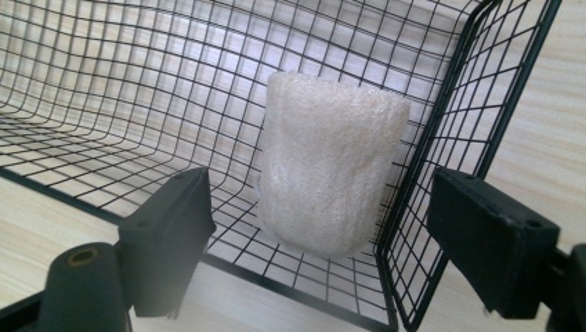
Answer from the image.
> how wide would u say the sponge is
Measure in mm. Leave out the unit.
54
